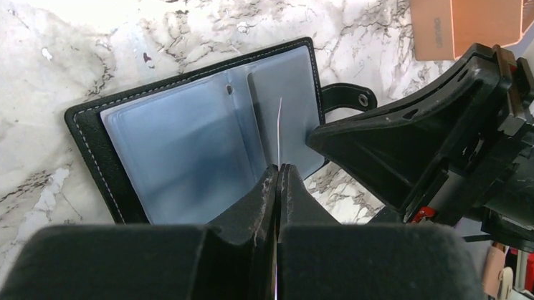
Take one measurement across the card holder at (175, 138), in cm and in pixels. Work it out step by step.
Real size ≈ 17.8 cm
Edge pixels: (94, 178), (373, 94)
Size in the image = √((373 - 94)² + (178 - 94)²) = 291 px
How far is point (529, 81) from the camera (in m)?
0.143
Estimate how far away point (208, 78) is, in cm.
16.9
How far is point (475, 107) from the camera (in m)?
0.146
